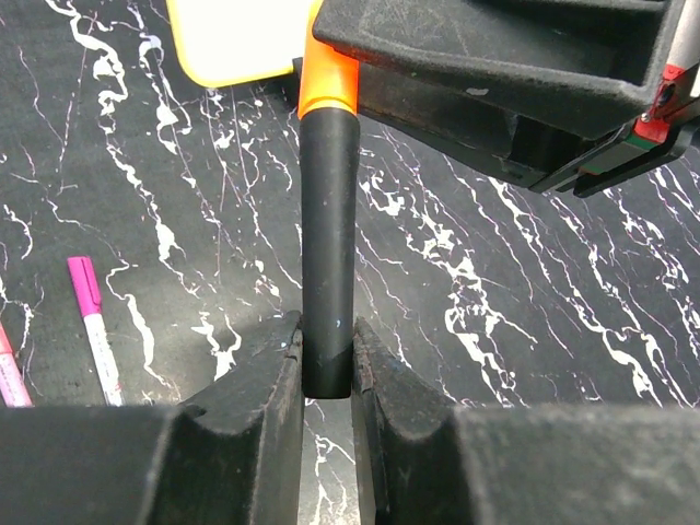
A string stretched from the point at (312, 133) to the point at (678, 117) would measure 0.086 metres.
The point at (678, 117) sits 0.112 metres from the camera.
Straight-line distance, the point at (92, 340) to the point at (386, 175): 0.271 metres.
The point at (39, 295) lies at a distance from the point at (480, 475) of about 0.321 metres.
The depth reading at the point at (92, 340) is 0.276 metres.
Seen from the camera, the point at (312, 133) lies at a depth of 0.117 metres.
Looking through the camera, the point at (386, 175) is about 0.428 metres away.
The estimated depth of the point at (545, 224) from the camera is 0.478 metres.
